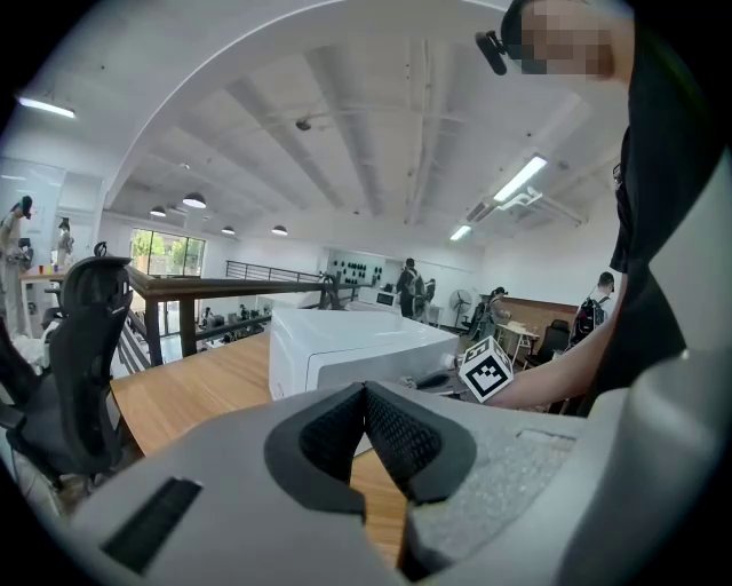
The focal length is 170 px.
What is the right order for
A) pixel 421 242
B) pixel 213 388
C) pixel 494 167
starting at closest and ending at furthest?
pixel 213 388
pixel 494 167
pixel 421 242

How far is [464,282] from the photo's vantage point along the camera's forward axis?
16.513ft

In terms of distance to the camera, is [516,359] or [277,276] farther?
[277,276]

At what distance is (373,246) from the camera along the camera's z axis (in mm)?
5453

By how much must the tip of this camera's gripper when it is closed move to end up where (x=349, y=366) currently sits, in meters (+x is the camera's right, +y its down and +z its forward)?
(-0.030, 0.047, 0.122)

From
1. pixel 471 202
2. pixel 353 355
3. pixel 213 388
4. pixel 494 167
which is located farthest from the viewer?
pixel 471 202

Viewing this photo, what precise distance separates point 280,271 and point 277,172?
3133 millimetres

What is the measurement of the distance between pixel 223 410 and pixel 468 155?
386.0 cm

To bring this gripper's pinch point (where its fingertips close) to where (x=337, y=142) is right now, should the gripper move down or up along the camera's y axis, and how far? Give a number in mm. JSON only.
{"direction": "up", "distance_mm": 3049}

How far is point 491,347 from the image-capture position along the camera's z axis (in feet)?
0.777

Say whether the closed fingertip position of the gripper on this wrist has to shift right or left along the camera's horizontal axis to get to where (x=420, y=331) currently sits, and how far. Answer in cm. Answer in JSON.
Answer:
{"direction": "right", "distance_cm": 15.2}

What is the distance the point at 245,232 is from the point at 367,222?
466.6cm

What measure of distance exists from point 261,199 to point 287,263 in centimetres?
250.7

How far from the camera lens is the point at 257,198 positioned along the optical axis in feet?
16.345

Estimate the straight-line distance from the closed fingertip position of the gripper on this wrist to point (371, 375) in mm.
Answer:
172

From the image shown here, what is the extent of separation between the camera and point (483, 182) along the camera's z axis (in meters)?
2.683

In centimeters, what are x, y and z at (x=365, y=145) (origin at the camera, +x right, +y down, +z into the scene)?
(0.7, -286.2, 270.8)

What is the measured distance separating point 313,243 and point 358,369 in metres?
5.958

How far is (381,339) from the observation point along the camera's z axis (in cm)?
35.2

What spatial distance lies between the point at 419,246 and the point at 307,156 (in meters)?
4.036

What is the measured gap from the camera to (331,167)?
11.830 feet

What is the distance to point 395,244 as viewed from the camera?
538.9 centimetres

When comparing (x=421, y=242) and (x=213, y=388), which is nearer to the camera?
(x=213, y=388)

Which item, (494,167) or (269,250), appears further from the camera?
(269,250)

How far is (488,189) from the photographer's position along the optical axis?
9.169 feet

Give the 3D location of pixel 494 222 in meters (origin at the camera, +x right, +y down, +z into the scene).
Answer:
(3.377, -1.906, 3.712)

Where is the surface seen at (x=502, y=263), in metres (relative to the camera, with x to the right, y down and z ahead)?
(3.869, -0.895, 4.095)
